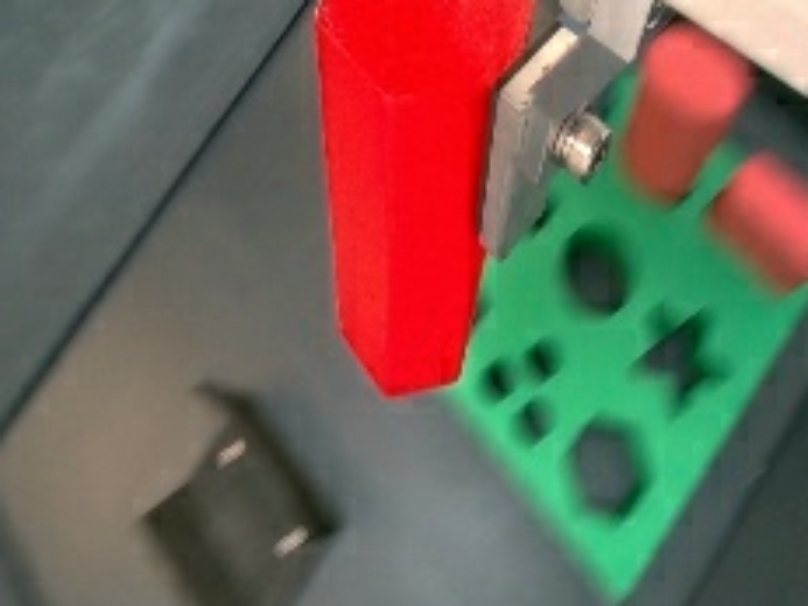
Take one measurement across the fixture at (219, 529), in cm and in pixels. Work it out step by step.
Physical size ≈ 11.4 cm
Edge pixels: (172, 563), (300, 472)
Size in pixels = sqrt((300 - 172)^2 + (563 - 472)^2) = 157 px
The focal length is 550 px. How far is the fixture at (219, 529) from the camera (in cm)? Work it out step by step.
Depth = focal length * physical size / size in pixels = 550 * 11.4 / 157 = 39.9 cm
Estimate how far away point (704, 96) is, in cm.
29.7
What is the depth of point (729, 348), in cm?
35.9
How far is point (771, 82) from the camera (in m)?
0.420
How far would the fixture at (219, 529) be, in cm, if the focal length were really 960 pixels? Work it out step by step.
Depth = focal length * physical size / size in pixels = 960 * 11.4 / 157 = 69.7 cm
